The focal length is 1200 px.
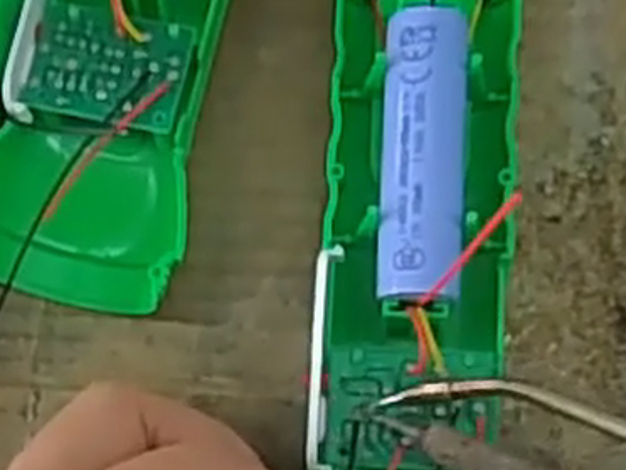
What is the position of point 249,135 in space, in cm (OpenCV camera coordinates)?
(-1.6, -2.4, 29.7)

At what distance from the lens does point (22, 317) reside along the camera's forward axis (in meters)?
0.29

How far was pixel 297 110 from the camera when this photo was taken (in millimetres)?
298

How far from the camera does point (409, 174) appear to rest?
0.858ft

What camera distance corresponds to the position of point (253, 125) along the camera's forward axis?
0.976ft

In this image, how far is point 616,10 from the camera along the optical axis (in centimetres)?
29.8

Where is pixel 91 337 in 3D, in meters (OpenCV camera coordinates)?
(-0.054, 0.025, 0.287)

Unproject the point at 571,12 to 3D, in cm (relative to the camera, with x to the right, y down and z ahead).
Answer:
(6.0, -5.2, 29.8)

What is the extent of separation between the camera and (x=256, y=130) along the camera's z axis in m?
0.30

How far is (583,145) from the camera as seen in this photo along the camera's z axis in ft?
0.96

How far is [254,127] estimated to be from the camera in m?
0.30

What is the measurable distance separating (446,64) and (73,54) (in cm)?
8.3

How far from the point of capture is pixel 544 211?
11.47 inches
